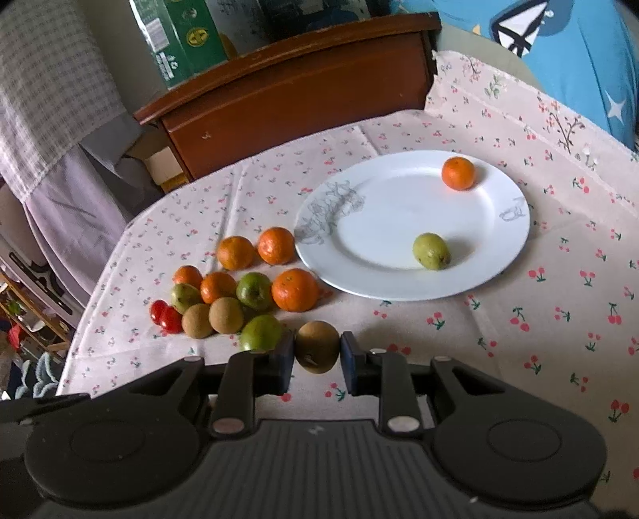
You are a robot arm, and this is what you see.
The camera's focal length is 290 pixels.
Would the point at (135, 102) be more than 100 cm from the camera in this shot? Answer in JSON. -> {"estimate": false}
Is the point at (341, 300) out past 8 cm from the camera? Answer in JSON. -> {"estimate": true}
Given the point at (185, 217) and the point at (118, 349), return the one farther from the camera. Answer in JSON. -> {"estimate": "point at (185, 217)"}
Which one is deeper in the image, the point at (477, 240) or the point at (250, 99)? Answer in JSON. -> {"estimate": "point at (250, 99)"}
